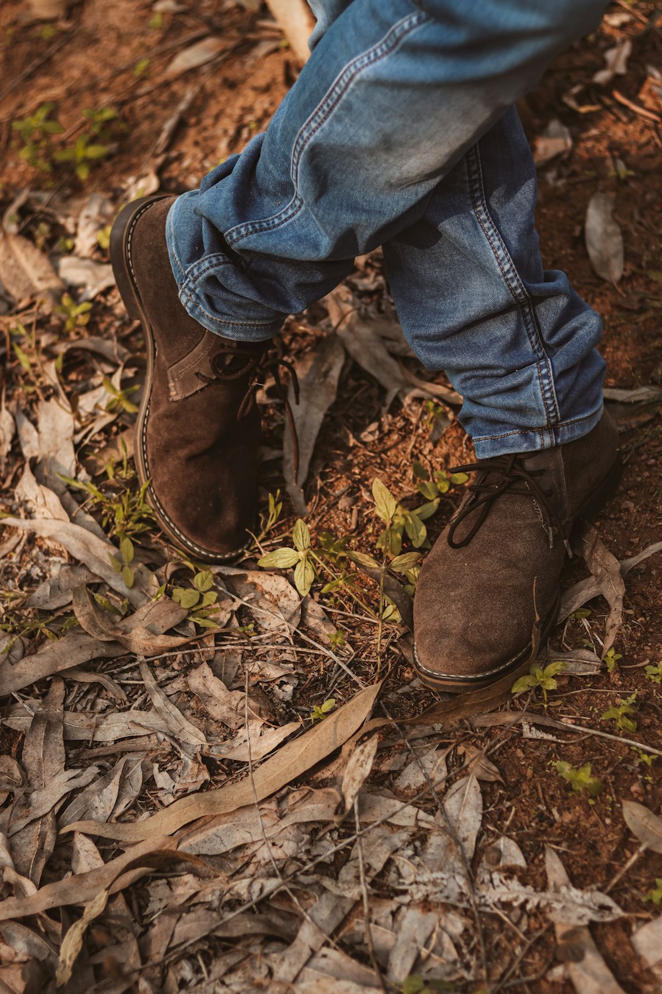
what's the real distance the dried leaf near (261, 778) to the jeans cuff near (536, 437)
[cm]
31.2 centimeters
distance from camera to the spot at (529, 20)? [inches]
21.9 inches
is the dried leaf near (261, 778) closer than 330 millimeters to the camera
No
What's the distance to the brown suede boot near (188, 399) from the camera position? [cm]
80.7 centimeters
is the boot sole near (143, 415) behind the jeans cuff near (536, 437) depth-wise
Yes
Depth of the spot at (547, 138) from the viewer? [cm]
106.2 centimeters
